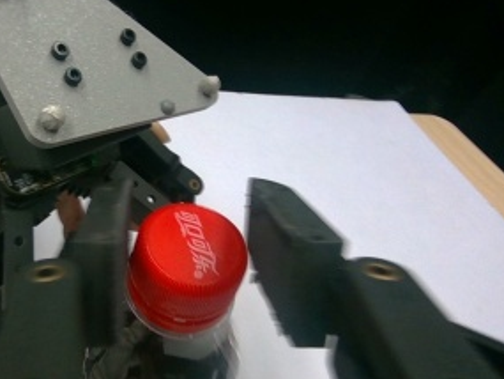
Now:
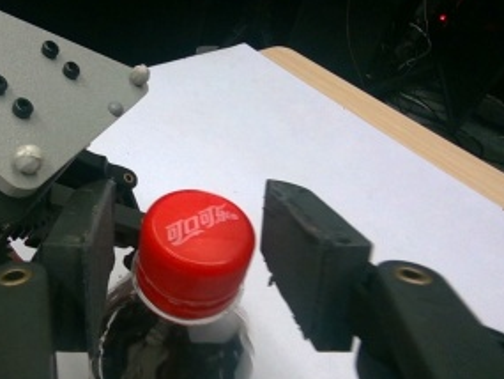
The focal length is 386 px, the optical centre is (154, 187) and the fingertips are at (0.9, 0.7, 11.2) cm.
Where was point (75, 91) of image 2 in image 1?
[134, 78]
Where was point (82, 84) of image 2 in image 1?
[144, 75]
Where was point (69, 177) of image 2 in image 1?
[141, 165]
